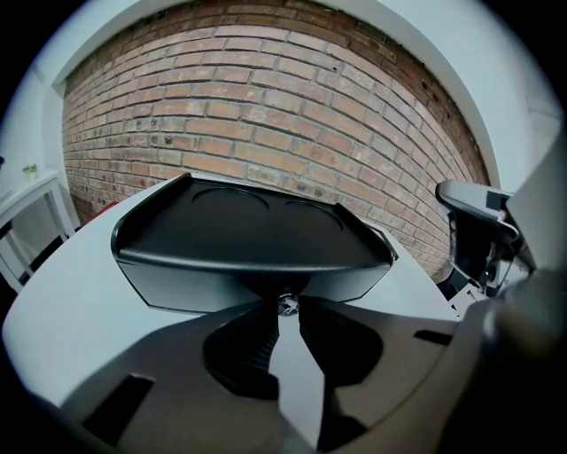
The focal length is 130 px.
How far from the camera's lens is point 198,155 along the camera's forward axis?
361 millimetres

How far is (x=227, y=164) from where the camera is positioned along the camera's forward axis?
1.262 feet

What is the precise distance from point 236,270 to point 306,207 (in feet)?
0.414

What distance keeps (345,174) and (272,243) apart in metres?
0.410

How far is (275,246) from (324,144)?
15.33 inches

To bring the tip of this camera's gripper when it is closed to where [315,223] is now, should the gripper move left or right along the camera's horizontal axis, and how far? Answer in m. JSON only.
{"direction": "right", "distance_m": 0.027}

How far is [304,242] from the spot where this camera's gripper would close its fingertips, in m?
0.043

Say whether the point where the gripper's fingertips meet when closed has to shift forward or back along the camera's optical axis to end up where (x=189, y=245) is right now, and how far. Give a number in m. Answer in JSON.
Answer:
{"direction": "back", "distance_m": 0.021}

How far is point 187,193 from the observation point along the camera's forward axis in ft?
0.419

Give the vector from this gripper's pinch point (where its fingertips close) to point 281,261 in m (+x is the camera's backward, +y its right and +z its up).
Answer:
(0.008, -0.011, 0.028)

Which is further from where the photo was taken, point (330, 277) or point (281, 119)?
point (281, 119)

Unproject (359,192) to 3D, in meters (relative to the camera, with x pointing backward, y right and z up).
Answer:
(-0.439, 0.267, 0.129)

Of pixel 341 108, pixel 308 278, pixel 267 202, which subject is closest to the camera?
pixel 308 278

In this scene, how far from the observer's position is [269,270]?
0.317ft

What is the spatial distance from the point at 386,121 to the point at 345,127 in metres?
0.156

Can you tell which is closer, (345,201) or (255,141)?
(255,141)

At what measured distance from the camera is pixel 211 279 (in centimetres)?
8.9

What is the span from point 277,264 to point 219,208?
0.081m

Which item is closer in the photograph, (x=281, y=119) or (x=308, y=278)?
(x=308, y=278)

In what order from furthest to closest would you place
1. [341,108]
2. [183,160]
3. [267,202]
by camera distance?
[183,160] → [341,108] → [267,202]

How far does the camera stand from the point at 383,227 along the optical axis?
20.27 inches

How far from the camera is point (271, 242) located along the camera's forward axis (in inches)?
4.45

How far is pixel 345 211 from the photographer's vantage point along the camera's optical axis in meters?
0.196

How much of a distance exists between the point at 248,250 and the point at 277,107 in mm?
412

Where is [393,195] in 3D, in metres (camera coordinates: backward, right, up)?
(-0.439, 0.432, 0.132)

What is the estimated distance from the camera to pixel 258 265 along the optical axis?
96mm

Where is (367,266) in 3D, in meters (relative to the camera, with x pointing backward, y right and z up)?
(-0.120, 0.083, -0.038)
